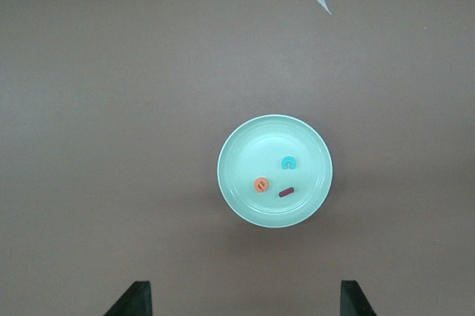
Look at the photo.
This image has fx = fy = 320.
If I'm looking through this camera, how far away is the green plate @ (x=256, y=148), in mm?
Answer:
563 mm, roughly.
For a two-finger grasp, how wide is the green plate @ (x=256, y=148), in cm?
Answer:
It measures about 19.6 cm.
